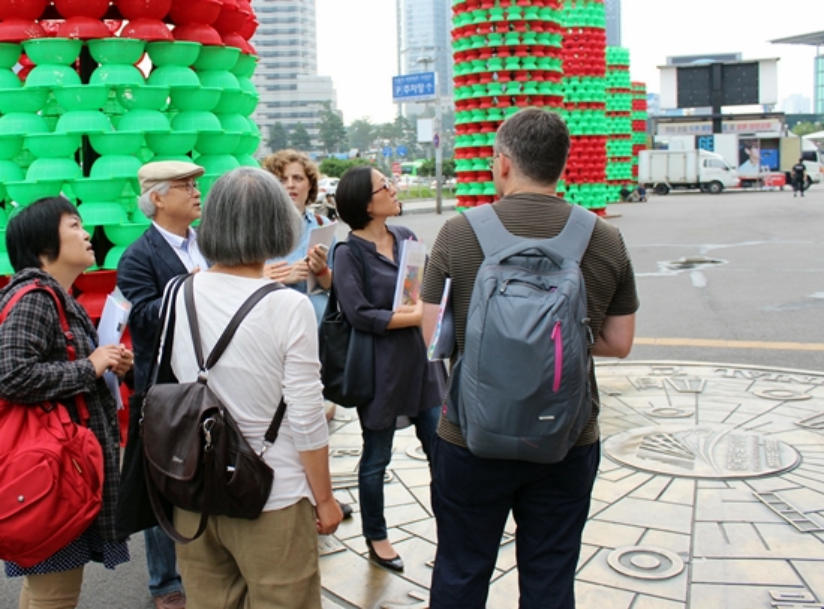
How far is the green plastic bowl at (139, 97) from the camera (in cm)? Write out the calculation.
Endpoints: (116, 97), (168, 97)
Actual size ≈ 29.4 cm
Size in the image = 168 - 116 = 52 px
Focal length ≈ 870 px
Distance from the camera = focal length × actual size / size in the image = 870 × 29.4 / 52 = 491.9 cm
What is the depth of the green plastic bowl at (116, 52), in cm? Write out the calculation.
Endpoints: (89, 49), (144, 51)
Actual size ≈ 31.2 cm
Size in the image = √((144 - 89)² + (51 - 49)²) = 55 px
Distance from the camera = focal length × actual size / size in the image = 870 × 31.2 / 55 = 493.5 cm
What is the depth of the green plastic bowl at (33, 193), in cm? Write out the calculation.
Endpoints: (5, 191), (63, 184)
Actual size ≈ 33.1 cm
Size in the image = √((63 - 5)² + (191 - 184)²) = 58 px
Distance from the camera = focal length × actual size / size in the image = 870 × 33.1 / 58 = 496.5 cm
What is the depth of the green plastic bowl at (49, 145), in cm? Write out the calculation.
Endpoints: (24, 145), (81, 144)
Actual size ≈ 32.1 cm
Size in the image = √((81 - 24)² + (145 - 144)²) = 57 px
Distance from the camera = focal length × actual size / size in the image = 870 × 32.1 / 57 = 489.9 cm
